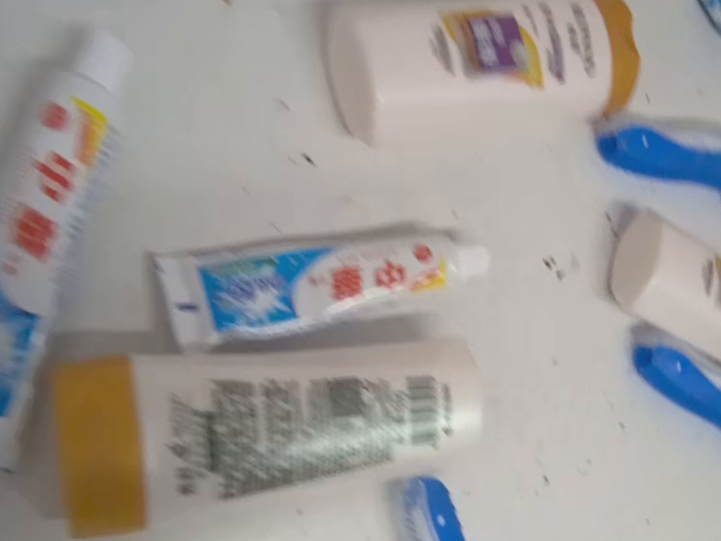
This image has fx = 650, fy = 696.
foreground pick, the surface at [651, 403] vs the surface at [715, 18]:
The surface at [651, 403].
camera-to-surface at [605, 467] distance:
25 cm.
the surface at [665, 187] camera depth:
29 cm.
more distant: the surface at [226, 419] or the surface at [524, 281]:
The surface at [524, 281].
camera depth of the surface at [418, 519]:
20 cm.
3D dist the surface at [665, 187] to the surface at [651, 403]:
9 cm.
